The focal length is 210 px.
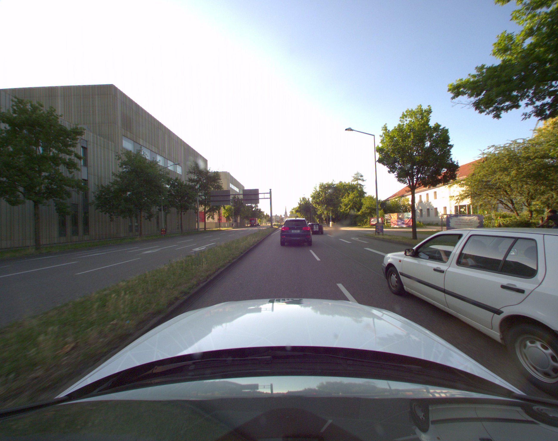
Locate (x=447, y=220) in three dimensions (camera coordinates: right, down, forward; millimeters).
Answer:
(15875, 93, 20114)

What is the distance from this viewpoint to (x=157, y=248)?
14486mm

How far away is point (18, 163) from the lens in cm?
1287

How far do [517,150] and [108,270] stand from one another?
79.1ft

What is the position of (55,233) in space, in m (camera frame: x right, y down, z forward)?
(-23.81, 1.44, 21.84)

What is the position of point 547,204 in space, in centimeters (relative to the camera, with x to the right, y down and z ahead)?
(1699, -93, 1342)

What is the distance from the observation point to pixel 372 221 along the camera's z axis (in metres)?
42.2

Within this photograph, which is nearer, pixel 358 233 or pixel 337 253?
pixel 337 253

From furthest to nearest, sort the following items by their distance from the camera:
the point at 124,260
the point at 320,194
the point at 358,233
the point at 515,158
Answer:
the point at 320,194 > the point at 358,233 > the point at 515,158 > the point at 124,260

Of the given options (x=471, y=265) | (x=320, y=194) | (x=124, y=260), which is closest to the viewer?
(x=471, y=265)

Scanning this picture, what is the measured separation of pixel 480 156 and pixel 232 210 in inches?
2288

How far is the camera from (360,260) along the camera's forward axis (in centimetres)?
802

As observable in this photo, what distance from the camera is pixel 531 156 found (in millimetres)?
13105

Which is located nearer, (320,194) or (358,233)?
(358,233)

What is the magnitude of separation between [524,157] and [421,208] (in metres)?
41.2

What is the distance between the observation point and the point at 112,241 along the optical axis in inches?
933

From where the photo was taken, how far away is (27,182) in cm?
1287

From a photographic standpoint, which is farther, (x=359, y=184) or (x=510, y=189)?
(x=359, y=184)

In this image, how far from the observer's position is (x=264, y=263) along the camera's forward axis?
7.58 metres

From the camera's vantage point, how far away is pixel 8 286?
559cm

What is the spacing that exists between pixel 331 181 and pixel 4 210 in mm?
42472

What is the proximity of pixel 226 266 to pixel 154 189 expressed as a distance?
1014 inches

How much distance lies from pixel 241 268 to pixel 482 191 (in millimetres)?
21368
